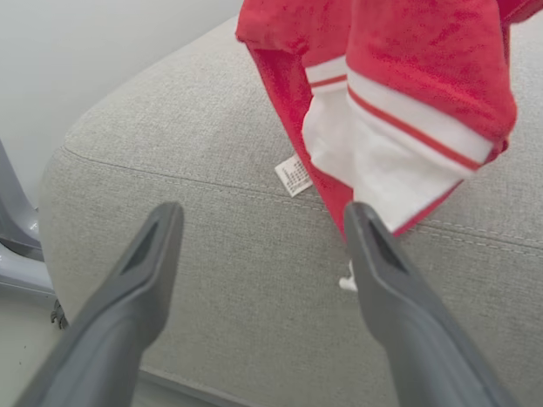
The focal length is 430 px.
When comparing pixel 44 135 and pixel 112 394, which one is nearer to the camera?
pixel 112 394

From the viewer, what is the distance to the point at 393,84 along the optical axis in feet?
0.467

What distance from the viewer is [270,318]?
31.4cm

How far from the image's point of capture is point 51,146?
705mm

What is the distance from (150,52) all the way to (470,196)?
2.694 feet

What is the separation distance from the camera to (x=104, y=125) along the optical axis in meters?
0.368

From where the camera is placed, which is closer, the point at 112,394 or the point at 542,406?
the point at 112,394

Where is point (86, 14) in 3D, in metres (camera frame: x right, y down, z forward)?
(-0.318, -0.326, 0.712)

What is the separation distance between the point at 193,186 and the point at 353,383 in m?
0.188

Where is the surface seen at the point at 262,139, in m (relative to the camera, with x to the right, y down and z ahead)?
(-0.006, -0.049, 0.318)

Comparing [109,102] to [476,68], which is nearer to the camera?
[476,68]

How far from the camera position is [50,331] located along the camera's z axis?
1.993ft

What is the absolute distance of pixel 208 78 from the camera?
15.71 inches

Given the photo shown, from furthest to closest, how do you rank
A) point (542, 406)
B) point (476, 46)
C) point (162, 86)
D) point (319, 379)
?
1. point (162, 86)
2. point (319, 379)
3. point (542, 406)
4. point (476, 46)

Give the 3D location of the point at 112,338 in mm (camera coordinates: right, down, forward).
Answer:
(-27, 23, 72)

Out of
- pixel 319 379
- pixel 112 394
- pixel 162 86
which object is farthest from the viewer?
pixel 162 86

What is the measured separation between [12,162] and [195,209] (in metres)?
0.478

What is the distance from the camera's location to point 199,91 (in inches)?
14.87

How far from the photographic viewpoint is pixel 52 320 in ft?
1.971

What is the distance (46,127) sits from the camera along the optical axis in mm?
686

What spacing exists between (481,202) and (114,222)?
263 mm

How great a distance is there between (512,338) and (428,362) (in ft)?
0.761

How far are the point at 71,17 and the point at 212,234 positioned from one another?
57.9 centimetres
